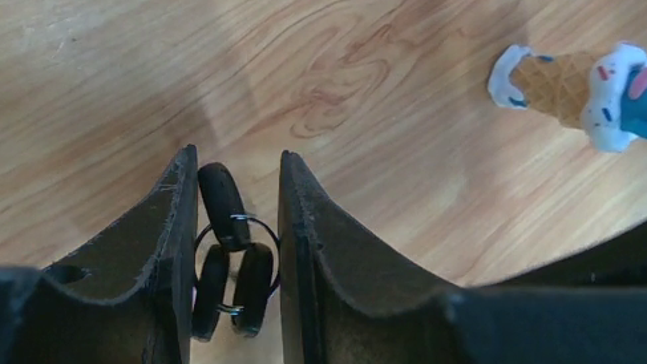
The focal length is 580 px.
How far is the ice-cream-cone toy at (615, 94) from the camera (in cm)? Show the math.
Real size ≈ 3.7 cm
Opposite edges: (593, 144), (636, 47)
Size in pixels = sqrt((636 - 593)^2 + (144 - 47)^2) = 106 px
Distance from the camera = focal length * real size / size in pixels = 580 * 3.7 / 106 = 20.2 cm
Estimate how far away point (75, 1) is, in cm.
13.7
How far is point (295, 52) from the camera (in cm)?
17.8
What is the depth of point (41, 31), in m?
0.135
